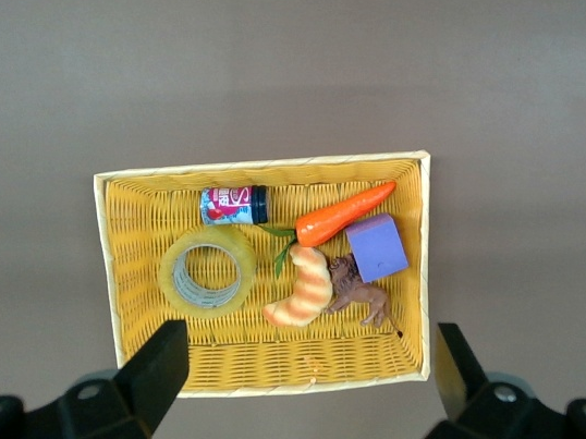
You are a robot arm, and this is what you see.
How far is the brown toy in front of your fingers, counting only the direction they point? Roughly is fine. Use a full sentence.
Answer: Looking down the gripper's axis, the fingertips are behind the brown toy by 15 in.
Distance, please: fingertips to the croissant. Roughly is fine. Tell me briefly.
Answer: Straight-line range from the fingertips to the croissant: 15 in.
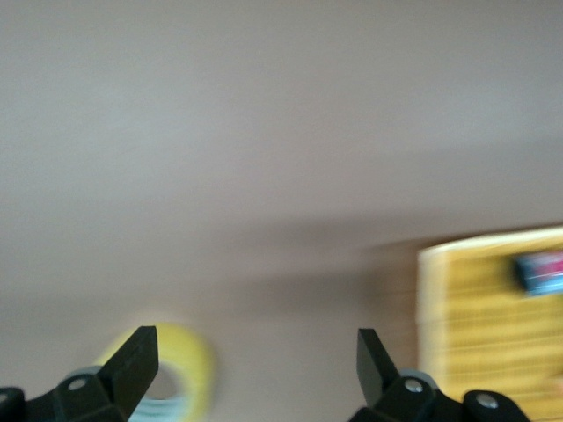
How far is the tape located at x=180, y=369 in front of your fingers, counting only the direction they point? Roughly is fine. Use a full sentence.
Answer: Looking down the gripper's axis, the fingertips are behind the tape located at x=180, y=369 by 7 in.
